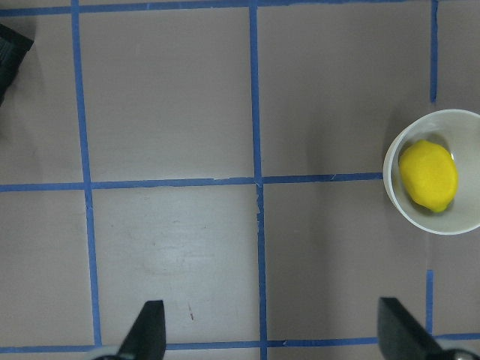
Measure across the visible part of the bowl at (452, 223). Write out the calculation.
True size: about 14.3 cm
Edges: (431, 113), (431, 232)
Size in the image = 232 - 113 = 119 px
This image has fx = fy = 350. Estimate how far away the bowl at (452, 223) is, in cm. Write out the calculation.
Depth = focal length * true size / size in the image = 350 * 14.3 / 119 = 42.1 cm
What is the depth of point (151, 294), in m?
0.500
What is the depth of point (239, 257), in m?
0.495
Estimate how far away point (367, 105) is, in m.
0.477
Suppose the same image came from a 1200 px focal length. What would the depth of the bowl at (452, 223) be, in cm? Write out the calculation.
Depth = focal length * true size / size in the image = 1200 * 14.3 / 119 = 144.2 cm
